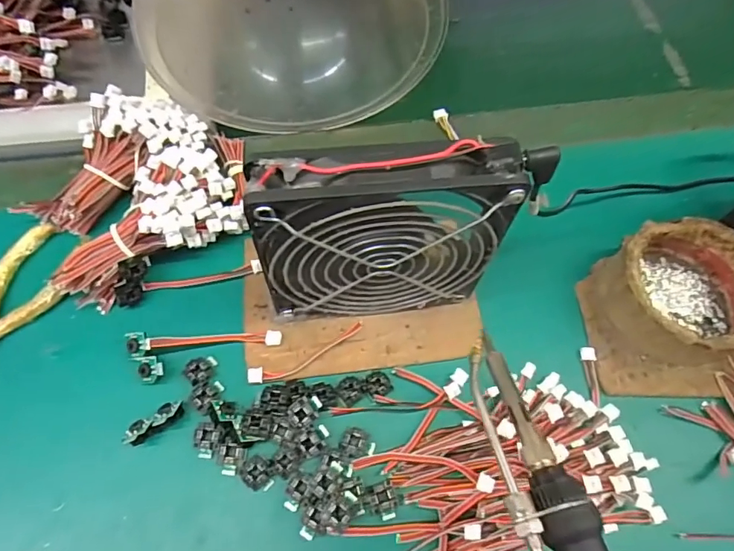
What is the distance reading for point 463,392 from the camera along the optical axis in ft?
0.888

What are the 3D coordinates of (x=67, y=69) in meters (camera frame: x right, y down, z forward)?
(-0.254, -0.174, 0.402)

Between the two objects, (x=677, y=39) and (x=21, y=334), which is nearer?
(x=21, y=334)

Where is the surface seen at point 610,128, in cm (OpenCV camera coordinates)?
(19.6, -11.9, 38.3)

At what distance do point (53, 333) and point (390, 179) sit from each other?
228mm

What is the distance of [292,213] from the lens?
7.77 inches

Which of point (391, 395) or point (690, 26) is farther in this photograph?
point (690, 26)

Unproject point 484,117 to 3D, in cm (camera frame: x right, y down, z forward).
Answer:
(9.5, -12.7, 38.0)

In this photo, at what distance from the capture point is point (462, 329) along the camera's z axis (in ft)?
0.967

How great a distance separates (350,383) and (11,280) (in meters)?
0.220

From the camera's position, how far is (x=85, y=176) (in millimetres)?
305

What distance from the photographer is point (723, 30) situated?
61.9cm

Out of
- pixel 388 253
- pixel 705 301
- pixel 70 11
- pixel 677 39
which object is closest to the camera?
pixel 388 253

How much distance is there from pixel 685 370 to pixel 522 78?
0.929 feet

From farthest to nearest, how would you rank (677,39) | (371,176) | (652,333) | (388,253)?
(677,39) > (652,333) > (388,253) > (371,176)

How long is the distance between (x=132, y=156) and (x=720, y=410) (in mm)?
394

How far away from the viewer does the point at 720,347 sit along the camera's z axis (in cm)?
25.6

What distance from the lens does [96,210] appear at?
0.308 metres

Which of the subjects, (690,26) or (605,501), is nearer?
(605,501)

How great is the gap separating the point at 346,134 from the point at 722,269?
0.274 metres

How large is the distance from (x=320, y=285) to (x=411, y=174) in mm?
83

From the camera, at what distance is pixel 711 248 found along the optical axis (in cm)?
30.2

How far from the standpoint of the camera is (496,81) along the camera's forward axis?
1.424 feet
